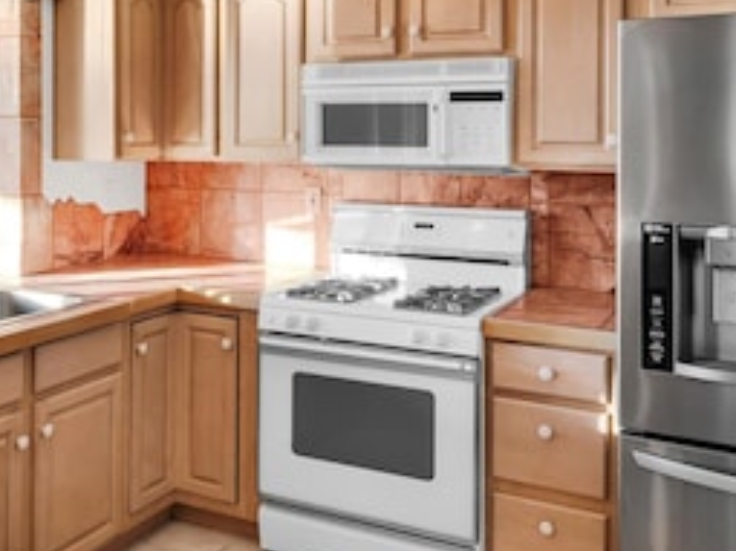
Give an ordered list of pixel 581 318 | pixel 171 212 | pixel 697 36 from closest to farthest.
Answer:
pixel 697 36, pixel 581 318, pixel 171 212

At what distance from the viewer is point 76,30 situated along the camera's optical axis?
11.4 ft

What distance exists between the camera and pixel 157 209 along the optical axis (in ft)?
13.4

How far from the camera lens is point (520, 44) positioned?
9.99ft

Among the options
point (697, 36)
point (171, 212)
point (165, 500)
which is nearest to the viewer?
point (697, 36)

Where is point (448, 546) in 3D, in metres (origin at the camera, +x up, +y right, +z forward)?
(-0.78, 0.23, 2.95)

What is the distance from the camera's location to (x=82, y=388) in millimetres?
2920

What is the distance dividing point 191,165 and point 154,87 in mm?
441

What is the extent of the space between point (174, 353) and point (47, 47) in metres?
1.29

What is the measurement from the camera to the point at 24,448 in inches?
107

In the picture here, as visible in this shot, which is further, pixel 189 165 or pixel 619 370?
pixel 189 165

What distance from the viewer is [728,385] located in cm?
240

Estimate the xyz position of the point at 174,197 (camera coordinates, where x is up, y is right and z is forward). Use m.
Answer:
(0.34, -0.84, 4.05)

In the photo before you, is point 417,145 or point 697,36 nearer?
point 697,36

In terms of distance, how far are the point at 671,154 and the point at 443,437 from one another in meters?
1.06

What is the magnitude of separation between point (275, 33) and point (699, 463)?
2.01 m

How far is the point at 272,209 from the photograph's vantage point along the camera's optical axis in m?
3.84

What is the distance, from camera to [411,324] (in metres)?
2.90

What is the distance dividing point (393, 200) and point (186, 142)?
33.4 inches

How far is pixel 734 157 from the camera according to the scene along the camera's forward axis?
233cm

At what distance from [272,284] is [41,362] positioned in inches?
36.4

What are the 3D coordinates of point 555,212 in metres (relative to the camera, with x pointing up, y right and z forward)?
(0.23, 0.64, 3.36)

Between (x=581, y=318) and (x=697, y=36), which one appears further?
(x=581, y=318)
